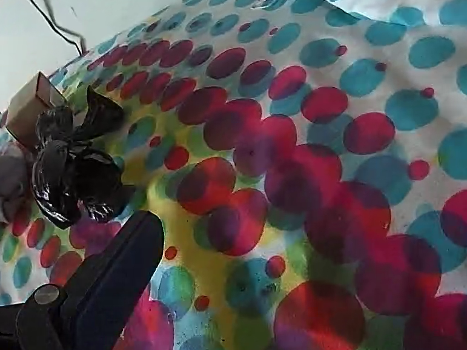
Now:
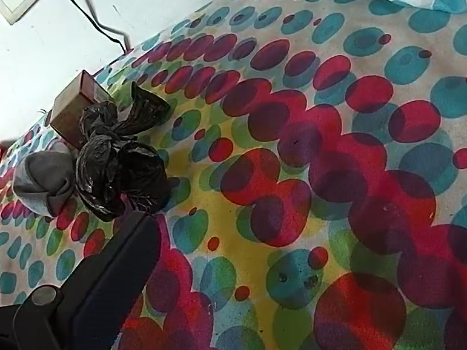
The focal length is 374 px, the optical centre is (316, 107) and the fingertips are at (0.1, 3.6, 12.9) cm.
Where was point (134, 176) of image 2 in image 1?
[90, 182]
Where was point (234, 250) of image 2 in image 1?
[192, 260]
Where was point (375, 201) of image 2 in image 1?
[330, 211]
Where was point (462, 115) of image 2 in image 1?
[416, 128]
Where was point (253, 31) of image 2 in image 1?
[209, 38]
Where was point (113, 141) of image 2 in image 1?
[69, 147]
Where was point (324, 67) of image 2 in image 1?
[280, 77]
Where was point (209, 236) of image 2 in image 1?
[167, 245]
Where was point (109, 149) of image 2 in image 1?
[65, 155]
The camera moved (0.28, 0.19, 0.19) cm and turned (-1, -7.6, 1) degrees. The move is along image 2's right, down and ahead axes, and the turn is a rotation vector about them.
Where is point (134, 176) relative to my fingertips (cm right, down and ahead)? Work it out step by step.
Same point in image 1: (90, 182)
Lens distortion: too large to triangulate
Depth: about 17.7 cm
Right of the camera: about -9.6 cm
Down from the camera: about 3.6 cm
Offset = (right, down, depth) - fingertips = (-9.6, 3.6, 17.7) - (0.1, 3.6, 12.9) = (-9.7, 0.0, 4.8) cm
Between the fingers? no
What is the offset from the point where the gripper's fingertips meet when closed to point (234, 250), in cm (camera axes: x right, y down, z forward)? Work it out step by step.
Same point in image 1: (192, 260)
Lens distortion: too large to triangulate
Depth: about 15.1 cm
Right of the camera: about -3.6 cm
Down from the camera: about 6.2 cm
Offset = (right, down, depth) - fingertips = (-3.6, 6.2, 15.1) - (0.1, 3.6, 12.9) = (-3.7, 2.6, 2.2) cm
Between the fingers? no
